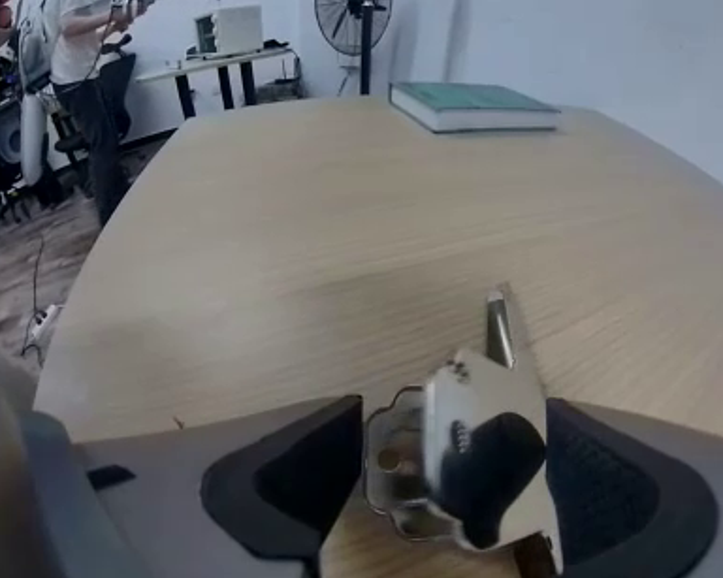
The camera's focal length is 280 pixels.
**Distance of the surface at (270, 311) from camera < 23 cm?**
yes

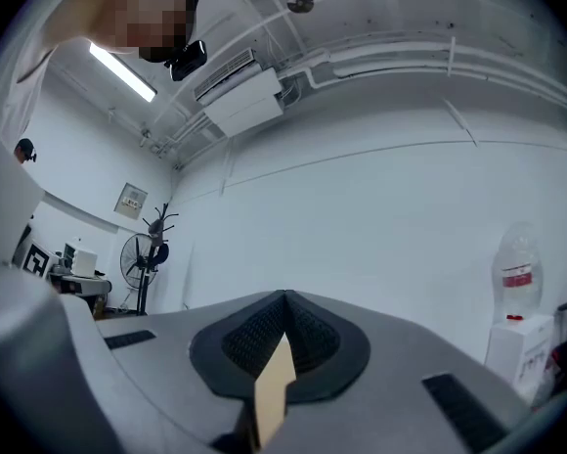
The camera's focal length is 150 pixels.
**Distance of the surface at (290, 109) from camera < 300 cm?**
yes

